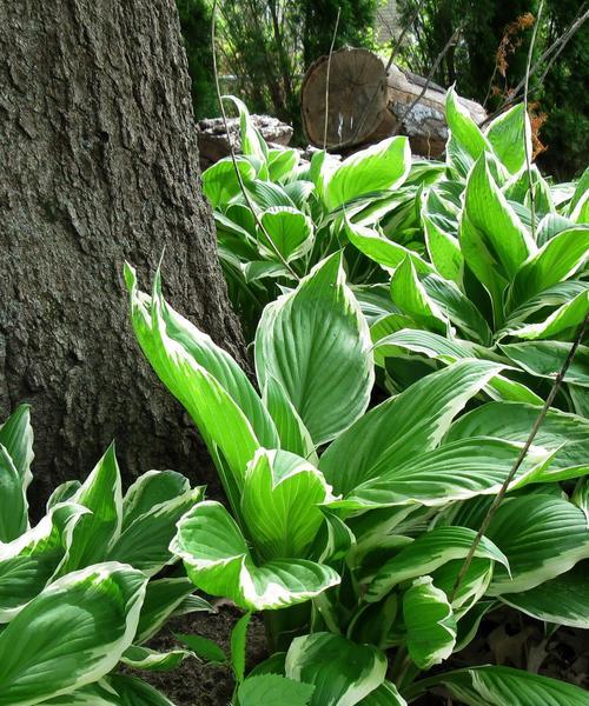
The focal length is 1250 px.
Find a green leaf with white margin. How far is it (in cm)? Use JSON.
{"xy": [203, 385], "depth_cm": 106.7}
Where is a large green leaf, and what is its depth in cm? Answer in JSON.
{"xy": [448, 474], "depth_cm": 105.6}
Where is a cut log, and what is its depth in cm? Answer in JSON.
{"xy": [375, 104], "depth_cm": 326.2}
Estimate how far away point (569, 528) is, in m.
1.109
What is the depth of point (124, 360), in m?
1.240
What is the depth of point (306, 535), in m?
1.105
